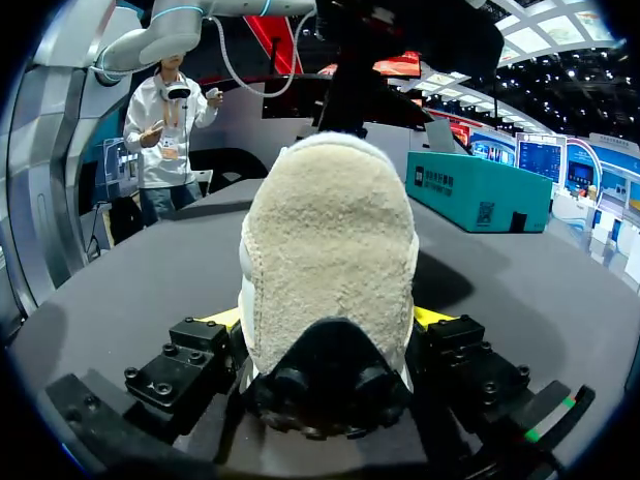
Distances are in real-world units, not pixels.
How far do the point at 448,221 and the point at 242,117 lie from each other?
8.614ft

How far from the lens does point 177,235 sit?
0.306 meters

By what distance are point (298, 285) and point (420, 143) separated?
9.220 ft

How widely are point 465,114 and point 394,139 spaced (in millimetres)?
3854

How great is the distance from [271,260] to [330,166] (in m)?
0.036

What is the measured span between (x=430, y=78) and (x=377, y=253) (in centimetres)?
610.6

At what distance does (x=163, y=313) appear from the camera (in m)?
0.147

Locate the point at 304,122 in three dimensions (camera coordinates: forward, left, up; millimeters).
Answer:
(2246, 187, 1334)

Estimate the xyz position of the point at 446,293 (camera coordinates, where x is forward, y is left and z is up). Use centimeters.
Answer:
(18.6, -12.3, -5.4)

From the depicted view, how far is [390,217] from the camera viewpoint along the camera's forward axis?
2.83 inches

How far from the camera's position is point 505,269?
0.213m

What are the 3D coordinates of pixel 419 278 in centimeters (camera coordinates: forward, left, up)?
(21.5, -10.5, -4.2)

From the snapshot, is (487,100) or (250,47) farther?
(487,100)

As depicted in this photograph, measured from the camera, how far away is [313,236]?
7.0cm

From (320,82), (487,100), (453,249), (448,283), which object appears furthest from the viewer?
(487,100)

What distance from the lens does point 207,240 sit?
0.295 m

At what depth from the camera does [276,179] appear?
0.071 metres

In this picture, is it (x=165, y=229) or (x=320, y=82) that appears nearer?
(x=165, y=229)

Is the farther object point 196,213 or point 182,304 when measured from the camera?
point 196,213

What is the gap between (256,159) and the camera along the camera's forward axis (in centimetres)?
238.7

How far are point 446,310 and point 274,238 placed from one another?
0.549 ft

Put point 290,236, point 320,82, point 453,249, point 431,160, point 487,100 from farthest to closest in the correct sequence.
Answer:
point 487,100, point 320,82, point 431,160, point 453,249, point 290,236

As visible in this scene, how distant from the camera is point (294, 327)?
0.223 ft
